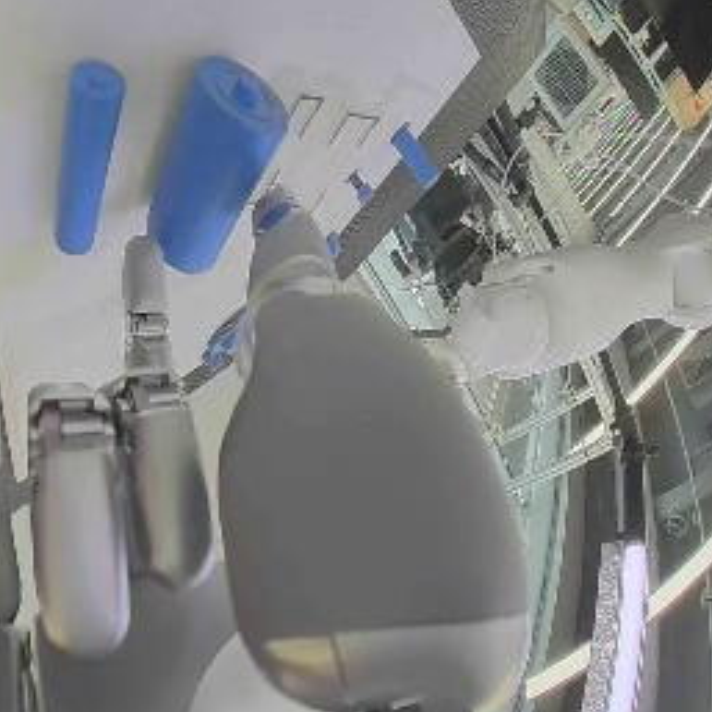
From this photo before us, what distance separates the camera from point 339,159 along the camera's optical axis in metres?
0.239

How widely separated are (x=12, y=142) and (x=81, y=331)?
11.4 centimetres

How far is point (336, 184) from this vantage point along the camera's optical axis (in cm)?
27.1

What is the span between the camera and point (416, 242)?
1831mm

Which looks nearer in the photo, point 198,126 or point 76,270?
point 198,126

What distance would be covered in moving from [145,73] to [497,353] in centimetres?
41.3

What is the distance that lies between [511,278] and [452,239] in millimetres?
1379

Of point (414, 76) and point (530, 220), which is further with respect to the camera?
point (530, 220)

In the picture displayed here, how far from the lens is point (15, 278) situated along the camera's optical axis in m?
0.094

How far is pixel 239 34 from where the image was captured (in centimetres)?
10.3

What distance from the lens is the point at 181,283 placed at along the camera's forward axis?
21.5cm

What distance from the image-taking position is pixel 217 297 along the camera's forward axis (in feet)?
0.941

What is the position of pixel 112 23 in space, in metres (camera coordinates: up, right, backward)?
(0.069, -0.056, -0.065)

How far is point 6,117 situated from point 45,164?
2.1 cm

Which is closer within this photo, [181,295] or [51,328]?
[51,328]

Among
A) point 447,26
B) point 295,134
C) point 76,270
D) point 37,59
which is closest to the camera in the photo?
point 37,59

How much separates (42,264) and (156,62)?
0.075 metres

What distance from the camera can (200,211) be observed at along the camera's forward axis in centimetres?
11.4

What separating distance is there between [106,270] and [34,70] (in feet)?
0.315

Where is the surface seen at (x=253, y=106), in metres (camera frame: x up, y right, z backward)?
(0.062, -0.028, -0.102)

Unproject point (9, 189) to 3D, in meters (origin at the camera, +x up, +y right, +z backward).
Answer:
(0.040, -0.095, -0.070)

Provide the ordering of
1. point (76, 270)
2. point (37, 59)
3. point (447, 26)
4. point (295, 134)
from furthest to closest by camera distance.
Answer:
point (447, 26) > point (295, 134) > point (76, 270) > point (37, 59)

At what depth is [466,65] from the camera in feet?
1.012
